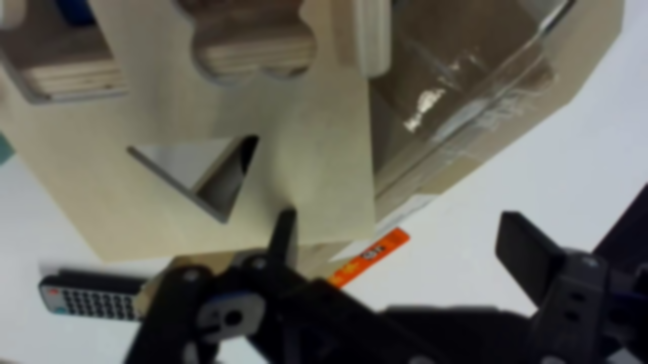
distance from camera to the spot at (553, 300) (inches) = 3.6
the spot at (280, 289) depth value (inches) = 3.9
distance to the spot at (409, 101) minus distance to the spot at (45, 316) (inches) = -10.8
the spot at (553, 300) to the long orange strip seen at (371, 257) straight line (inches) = 10.7
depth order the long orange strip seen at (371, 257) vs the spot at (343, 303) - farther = long orange strip seen at (371, 257)
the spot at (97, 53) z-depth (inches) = 4.7
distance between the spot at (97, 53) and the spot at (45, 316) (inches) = 16.7
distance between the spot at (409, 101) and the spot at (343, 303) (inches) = 3.3
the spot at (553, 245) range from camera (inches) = 5.1
